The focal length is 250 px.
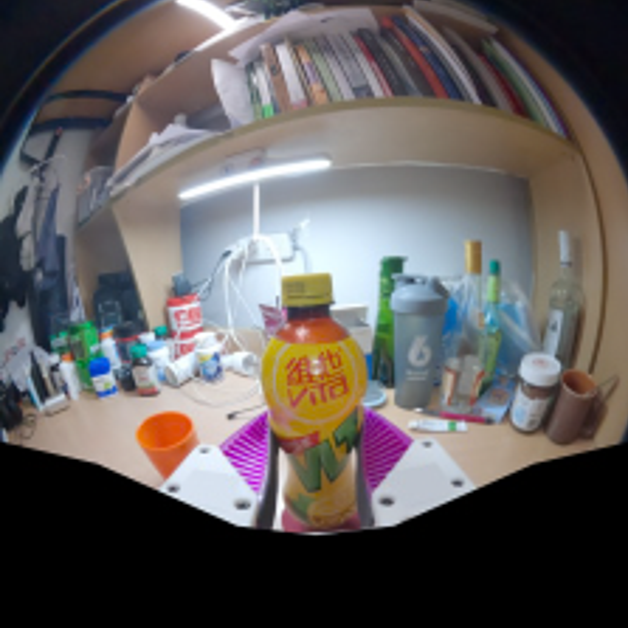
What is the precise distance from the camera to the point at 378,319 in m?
0.460

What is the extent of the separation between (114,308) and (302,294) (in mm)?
786

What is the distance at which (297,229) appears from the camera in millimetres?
676

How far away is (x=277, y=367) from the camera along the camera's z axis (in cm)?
10.3

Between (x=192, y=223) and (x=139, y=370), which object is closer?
(x=139, y=370)

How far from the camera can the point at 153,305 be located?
579 millimetres

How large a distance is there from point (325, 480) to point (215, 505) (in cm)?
7.8

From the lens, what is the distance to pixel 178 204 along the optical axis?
0.584 meters

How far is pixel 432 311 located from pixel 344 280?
1.207 ft

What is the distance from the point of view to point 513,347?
1.137ft

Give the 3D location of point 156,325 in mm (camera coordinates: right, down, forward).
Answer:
(-446, 33, 591)

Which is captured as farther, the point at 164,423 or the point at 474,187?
the point at 474,187

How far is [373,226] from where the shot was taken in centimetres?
61.1

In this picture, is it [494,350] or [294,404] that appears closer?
[294,404]

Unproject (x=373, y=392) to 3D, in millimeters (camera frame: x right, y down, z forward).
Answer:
(106, 142, 420)

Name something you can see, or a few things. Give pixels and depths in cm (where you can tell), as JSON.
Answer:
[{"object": "Vita drink bottle", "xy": [316, 398], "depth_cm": 10.0}, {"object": "bookshelf", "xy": [367, 68]}, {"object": "orange cup", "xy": [167, 440], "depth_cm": 24.0}, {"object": "brown cup", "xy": [578, 406]}, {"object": "desk", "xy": [99, 449]}]

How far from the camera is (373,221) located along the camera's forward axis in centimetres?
60.7

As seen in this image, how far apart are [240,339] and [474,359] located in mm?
562
